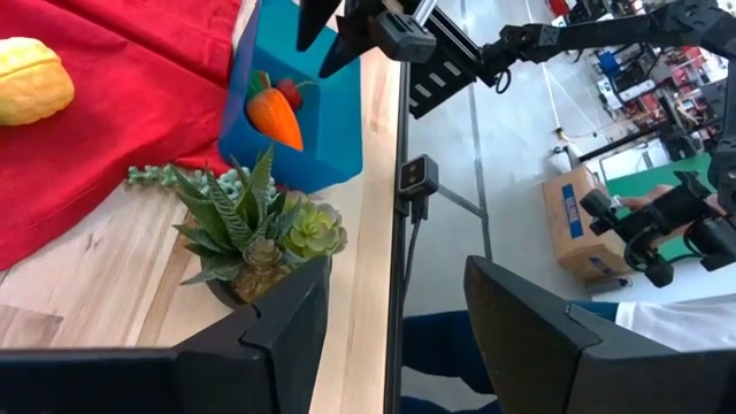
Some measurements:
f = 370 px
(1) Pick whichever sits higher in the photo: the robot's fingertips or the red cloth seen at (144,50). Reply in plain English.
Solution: The red cloth seen at (144,50) is higher in the photo.
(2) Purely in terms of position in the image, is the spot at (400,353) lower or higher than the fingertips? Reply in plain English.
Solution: In the image, the spot at (400,353) appears lower than the fingertips.
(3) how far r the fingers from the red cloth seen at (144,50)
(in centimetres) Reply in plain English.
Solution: 34.2 centimeters.
